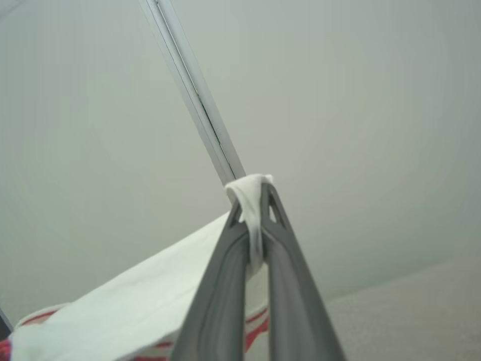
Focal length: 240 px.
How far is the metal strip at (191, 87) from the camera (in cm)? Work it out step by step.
Physical size ≈ 6.3 cm
Opposite edges: (181, 92), (205, 82)
Apparent size = sqrt((205 - 181)^2 + (92 - 82)^2) = 26 px
Distance = focal length * physical size / apparent size = 240 * 6.3 / 26 = 58.2 cm
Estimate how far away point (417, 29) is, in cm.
52.3
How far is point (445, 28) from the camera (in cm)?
51.8
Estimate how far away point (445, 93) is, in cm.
54.6
